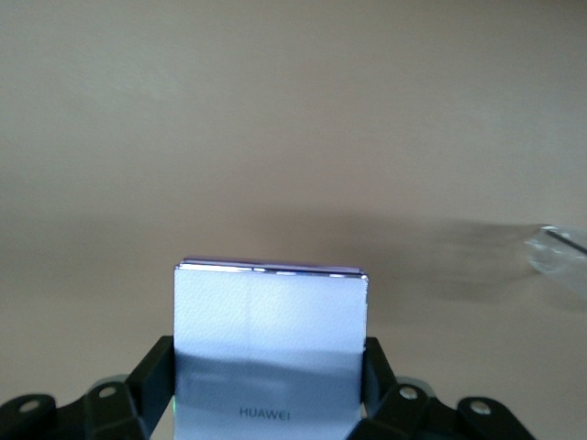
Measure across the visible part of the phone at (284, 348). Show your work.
Actual span ≈ 7.3 cm
Endpoints: (174, 348), (363, 348)
Span in pixels = 363 - 174 = 189 px
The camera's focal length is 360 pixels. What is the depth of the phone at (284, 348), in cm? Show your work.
Distance from the camera = focal length · actual span / span in pixels = 360 · 7.3 / 189 = 13.9 cm
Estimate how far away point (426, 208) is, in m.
0.420
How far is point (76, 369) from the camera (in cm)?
43.4
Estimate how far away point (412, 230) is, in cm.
42.5
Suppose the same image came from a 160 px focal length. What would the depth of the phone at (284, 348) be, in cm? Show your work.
Distance from the camera = focal length · actual span / span in pixels = 160 · 7.3 / 189 = 6.2 cm
